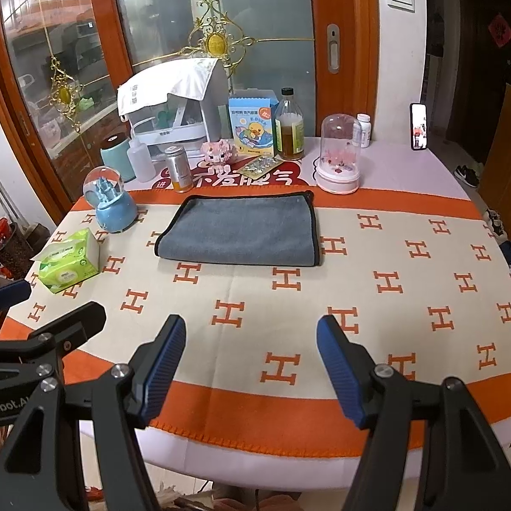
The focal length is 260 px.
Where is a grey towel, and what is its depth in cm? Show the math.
Pixel: (272, 230)
Opposite edges: (167, 228), (316, 228)
Span in pixels = 316 - 167 = 149 px
Actual span ~ 29.5 cm
Depth = focal length * actual span / span in pixels = 260 * 29.5 / 149 = 51.5 cm
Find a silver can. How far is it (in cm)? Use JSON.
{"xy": [175, 155], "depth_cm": 55.7}
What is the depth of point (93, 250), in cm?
47.9
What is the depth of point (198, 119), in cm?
65.7
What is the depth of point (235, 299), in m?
0.406
